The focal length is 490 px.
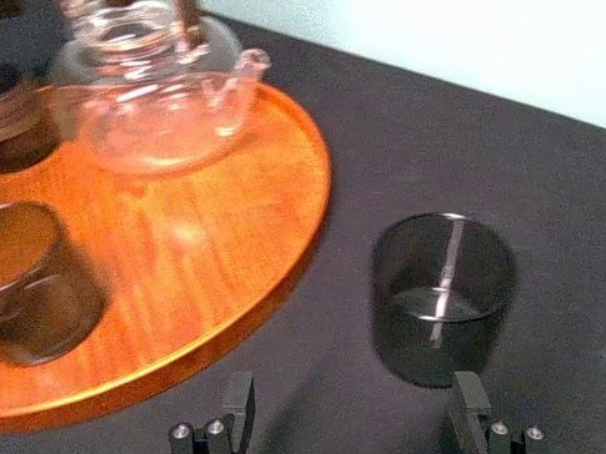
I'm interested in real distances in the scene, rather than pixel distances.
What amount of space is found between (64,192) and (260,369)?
8.54 inches

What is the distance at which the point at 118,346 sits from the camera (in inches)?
10.55

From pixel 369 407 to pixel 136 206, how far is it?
21.4 centimetres

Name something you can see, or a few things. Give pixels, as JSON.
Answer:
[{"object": "glass", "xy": [442, 298]}]

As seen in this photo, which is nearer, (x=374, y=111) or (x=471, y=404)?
(x=471, y=404)

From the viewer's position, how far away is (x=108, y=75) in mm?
333

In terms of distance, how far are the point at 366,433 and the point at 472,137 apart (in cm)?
24.6

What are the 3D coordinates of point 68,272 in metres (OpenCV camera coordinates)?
(-0.117, 0.023, 0.253)

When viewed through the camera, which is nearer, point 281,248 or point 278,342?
point 278,342

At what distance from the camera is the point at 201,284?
0.958 ft

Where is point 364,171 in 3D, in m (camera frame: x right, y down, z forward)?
(0.045, -0.040, 0.356)

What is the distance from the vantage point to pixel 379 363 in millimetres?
246

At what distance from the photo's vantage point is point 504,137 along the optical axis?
37.0 centimetres

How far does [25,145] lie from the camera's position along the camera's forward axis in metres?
0.386

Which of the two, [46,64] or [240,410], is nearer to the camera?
[240,410]

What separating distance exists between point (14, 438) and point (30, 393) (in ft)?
0.071

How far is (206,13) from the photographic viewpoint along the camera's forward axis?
60.0cm

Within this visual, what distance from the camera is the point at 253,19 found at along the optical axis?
22.43 inches
